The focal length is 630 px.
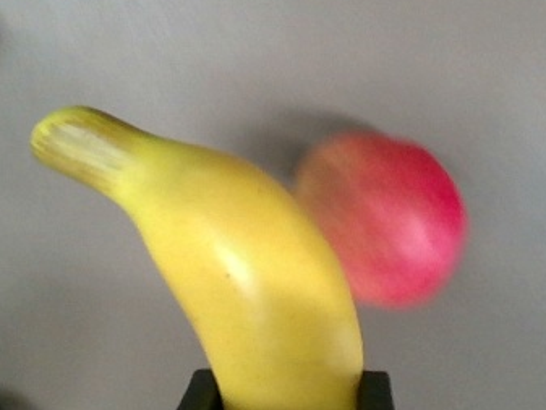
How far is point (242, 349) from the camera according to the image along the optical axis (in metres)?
0.14

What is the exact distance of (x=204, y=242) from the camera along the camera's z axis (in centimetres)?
14.4

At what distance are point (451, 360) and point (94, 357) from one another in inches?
7.32

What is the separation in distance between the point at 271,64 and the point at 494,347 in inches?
7.51

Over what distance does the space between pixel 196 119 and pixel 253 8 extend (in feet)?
0.19

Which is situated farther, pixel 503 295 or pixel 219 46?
pixel 503 295

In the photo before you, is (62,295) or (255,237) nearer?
(255,237)

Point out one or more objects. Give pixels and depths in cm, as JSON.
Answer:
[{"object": "banana", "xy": [251, 281], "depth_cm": 14.2}]

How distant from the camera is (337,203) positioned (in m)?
0.25

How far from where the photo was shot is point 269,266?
14.2cm

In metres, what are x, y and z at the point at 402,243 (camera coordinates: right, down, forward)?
(0.051, 0.015, 0.244)

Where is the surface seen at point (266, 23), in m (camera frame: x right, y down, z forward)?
(-0.003, -0.086, 0.296)

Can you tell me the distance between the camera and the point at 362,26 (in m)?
0.30

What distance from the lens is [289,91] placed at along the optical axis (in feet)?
0.99

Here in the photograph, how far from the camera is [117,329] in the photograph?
326 mm

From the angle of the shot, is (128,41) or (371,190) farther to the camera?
(128,41)

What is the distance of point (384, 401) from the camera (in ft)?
0.47

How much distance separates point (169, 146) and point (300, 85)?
15.6 cm
